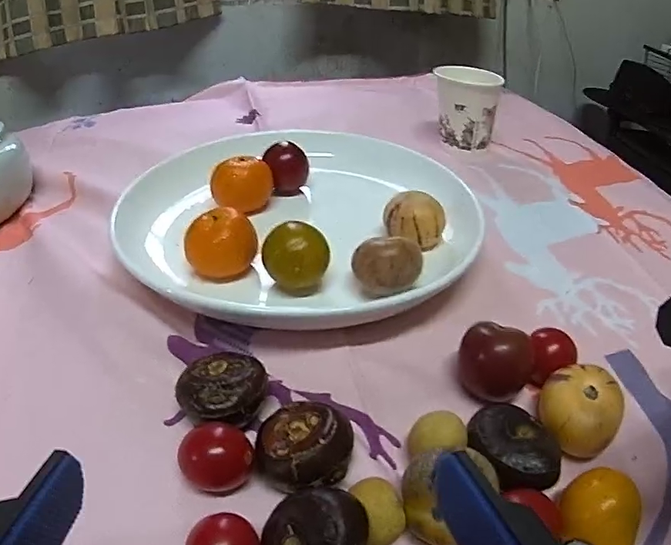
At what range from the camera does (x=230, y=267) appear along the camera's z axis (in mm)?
274

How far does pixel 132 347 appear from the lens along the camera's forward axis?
23.7cm

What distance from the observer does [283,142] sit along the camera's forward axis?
368 mm

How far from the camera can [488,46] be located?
3.619 ft

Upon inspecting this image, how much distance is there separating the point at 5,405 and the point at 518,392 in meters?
0.27

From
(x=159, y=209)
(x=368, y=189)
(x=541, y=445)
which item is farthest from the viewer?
(x=368, y=189)

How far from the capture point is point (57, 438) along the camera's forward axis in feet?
0.61

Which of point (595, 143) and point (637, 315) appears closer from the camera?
point (637, 315)

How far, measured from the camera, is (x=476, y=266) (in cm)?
31.9

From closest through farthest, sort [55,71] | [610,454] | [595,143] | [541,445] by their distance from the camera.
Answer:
[541,445]
[610,454]
[595,143]
[55,71]

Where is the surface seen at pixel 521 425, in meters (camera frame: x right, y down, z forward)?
(0.084, 0.064, 0.190)

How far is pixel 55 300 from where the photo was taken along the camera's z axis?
26.3 cm

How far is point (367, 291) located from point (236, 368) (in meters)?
0.10

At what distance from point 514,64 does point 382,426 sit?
122.7cm

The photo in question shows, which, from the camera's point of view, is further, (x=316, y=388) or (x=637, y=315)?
(x=637, y=315)

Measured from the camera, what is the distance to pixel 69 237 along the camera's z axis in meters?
0.32

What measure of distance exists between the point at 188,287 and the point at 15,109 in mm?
928

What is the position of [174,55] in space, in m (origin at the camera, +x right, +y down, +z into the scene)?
(-0.333, -0.489, 0.925)

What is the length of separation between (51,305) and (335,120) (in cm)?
36.2

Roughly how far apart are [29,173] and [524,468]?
0.46 m

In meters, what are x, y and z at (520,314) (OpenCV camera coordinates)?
(0.117, 0.024, 0.281)

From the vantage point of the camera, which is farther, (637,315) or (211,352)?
(637,315)

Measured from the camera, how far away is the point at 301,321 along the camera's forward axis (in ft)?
0.76
